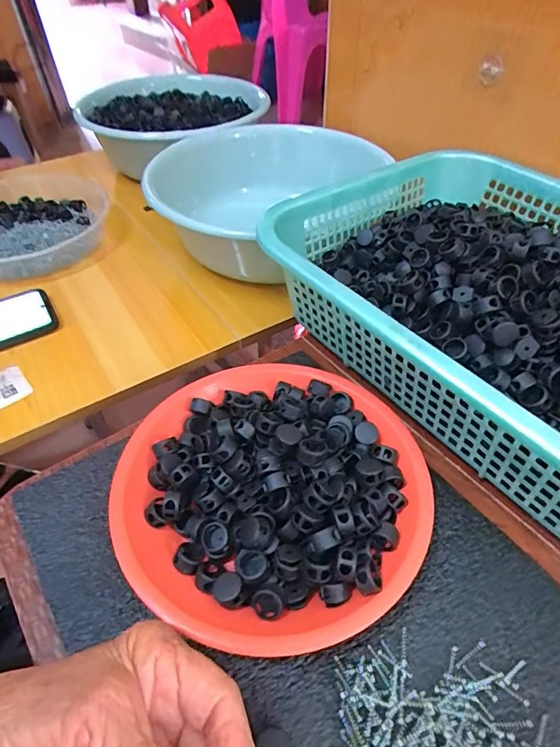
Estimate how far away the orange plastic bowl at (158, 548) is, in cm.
29.4
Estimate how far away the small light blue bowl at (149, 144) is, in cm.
78.7
